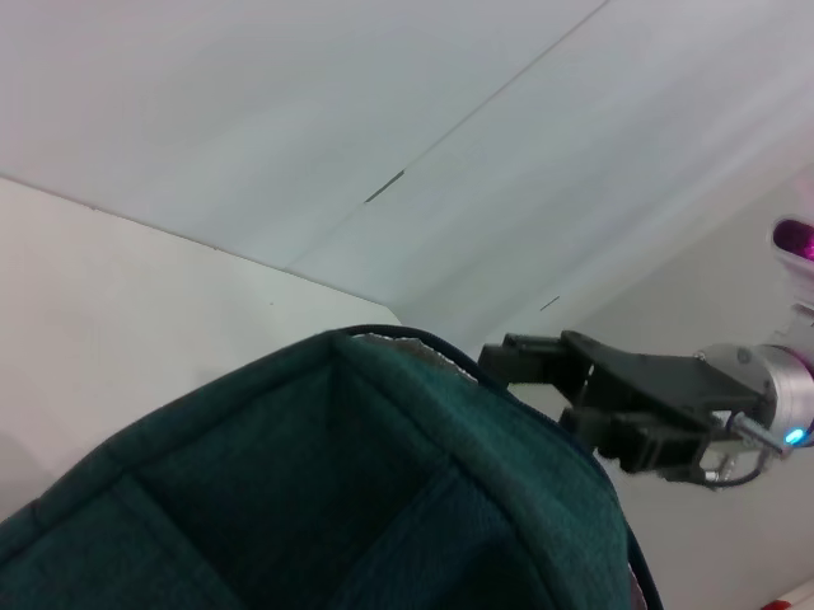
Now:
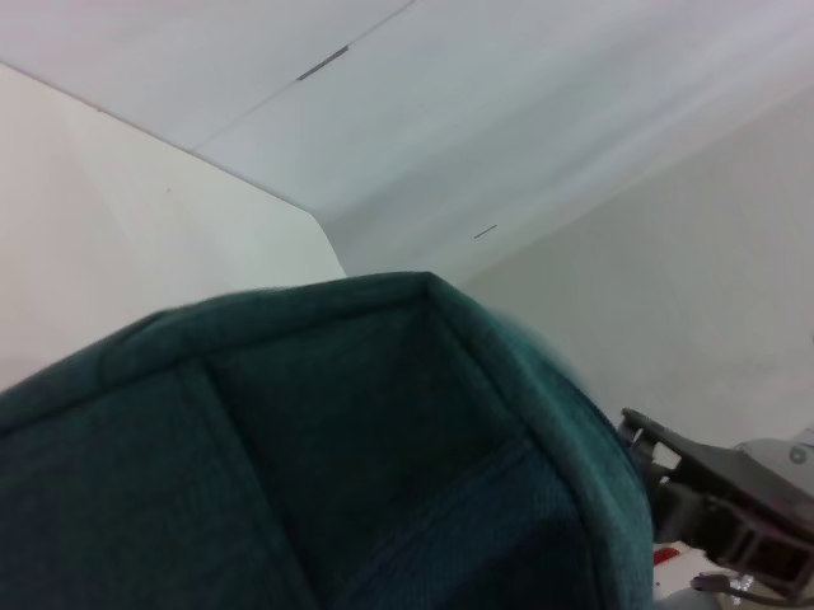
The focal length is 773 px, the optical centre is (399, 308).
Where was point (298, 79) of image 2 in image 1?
[365, 202]
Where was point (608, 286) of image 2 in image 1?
[680, 341]
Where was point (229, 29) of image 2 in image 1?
[309, 175]
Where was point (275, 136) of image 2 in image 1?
[351, 248]
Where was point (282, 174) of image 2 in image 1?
[359, 277]
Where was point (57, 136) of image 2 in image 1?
[190, 274]
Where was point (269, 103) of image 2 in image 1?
[343, 223]
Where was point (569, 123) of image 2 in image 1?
[610, 199]
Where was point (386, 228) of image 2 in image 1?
[455, 310]
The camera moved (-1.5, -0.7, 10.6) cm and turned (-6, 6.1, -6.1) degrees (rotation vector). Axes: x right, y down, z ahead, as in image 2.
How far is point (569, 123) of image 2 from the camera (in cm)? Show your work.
Match in image 1: (610, 199)
Lens distortion: small
With the camera's turn undone = (610, 199) rotated by (6, -6.1, 6.1) degrees = (541, 137)
Parallax in x = 541 - 569 = -28 px
Pixels from centre = 541 - 399 = 142 px
Depth = (focal length * move right - pixels from centre * move ahead) / parallax = (773 * (-1.5) - 142 * 10.6) / (-28) = (-1159.5 - 1505.2) / (-28) = -2664.7 / (-28) = 95.2 cm
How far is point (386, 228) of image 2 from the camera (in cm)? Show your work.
Match in image 1: (455, 310)
Lens distortion: small
With the camera's turn undone = (455, 310) rotated by (6, -6.1, 6.1) degrees = (377, 231)
Parallax in x = 377 - 386 = -9 px, too small to triangulate
Estimated depth ~ 100.3 cm
